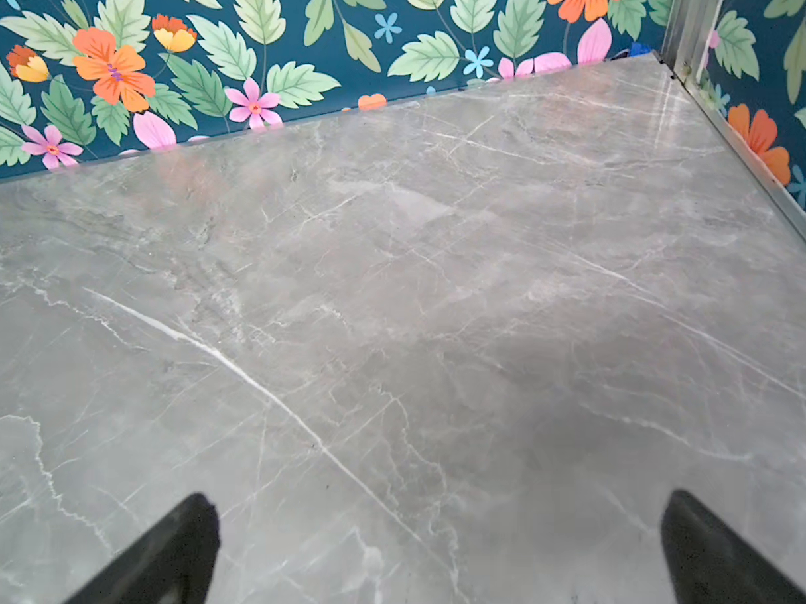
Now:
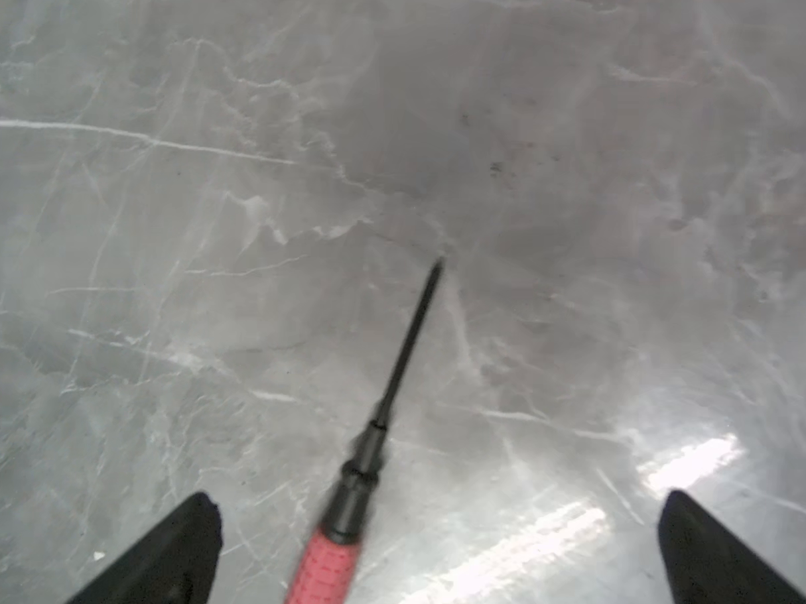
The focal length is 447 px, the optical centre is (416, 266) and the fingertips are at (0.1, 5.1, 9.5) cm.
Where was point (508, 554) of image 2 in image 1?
out of view
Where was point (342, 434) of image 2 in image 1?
out of view
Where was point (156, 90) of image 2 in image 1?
[346, 412]
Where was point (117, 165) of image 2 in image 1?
[286, 448]
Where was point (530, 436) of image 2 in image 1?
out of view
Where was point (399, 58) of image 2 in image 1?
[536, 508]
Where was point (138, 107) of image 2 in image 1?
[327, 416]
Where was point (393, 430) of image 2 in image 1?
out of view
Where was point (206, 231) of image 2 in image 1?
[322, 551]
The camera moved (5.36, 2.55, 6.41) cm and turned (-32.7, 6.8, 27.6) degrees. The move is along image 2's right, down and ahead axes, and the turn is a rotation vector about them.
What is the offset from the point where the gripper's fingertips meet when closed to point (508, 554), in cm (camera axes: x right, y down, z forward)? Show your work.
Match in image 1: out of view, so can't triangulate
Depth: about 17.0 cm
Right of the camera: about 3.5 cm
Down from the camera: about 10.2 cm
Offset = (right, down, depth) - fingertips = (3.5, 10.2, 17.0) - (0.1, 5.1, 9.5) = (3.4, 5.1, 7.5) cm
If I closed now, would that point be between the fingertips? no
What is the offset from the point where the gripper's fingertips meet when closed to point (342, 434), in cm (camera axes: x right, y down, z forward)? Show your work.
Match in image 1: out of view, so can't triangulate
Depth: about 18.6 cm
Right of the camera: about -3.1 cm
Down from the camera: about 6.5 cm
Offset = (right, down, depth) - fingertips = (-3.1, 6.5, 18.6) - (0.1, 5.1, 9.5) = (-3.2, 1.4, 9.1) cm
If I closed now, would that point be between the fingertips? no
